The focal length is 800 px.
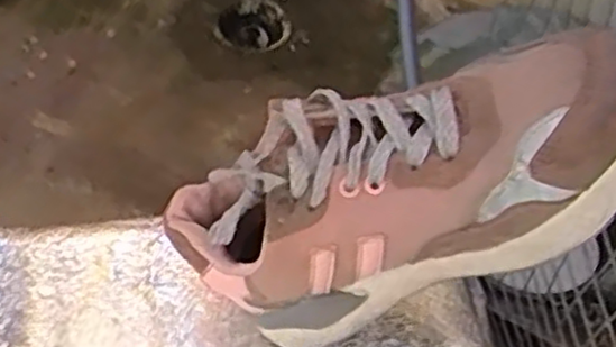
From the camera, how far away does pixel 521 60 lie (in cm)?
34.0

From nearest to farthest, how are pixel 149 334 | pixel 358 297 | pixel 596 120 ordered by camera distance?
pixel 596 120 < pixel 358 297 < pixel 149 334

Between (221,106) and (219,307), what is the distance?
60.6cm

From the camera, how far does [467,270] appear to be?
365 millimetres

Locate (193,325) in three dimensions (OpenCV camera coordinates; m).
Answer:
(-0.065, 0.086, 0.458)

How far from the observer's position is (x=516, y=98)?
0.329m

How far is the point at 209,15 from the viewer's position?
3.753 feet

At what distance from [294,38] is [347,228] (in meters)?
0.837

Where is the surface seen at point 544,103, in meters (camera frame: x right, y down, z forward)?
(0.092, -0.027, 0.316)

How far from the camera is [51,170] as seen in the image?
99.4 centimetres

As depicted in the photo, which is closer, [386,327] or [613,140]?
[613,140]

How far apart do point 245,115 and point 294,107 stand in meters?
0.687

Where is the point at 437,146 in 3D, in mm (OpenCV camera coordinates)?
(53, -11, 331)

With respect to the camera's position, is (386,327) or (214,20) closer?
(386,327)

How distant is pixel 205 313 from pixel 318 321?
83mm

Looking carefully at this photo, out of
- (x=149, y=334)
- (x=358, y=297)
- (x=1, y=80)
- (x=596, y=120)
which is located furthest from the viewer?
(x=1, y=80)

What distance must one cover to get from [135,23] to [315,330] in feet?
2.696

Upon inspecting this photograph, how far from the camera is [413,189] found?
0.334 metres

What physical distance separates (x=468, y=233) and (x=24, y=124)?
0.811 m

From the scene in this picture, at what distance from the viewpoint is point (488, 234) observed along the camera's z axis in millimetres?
332

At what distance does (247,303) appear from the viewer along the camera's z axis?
15.62 inches

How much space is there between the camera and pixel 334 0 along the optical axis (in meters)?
1.170

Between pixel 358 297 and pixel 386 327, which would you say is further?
pixel 386 327
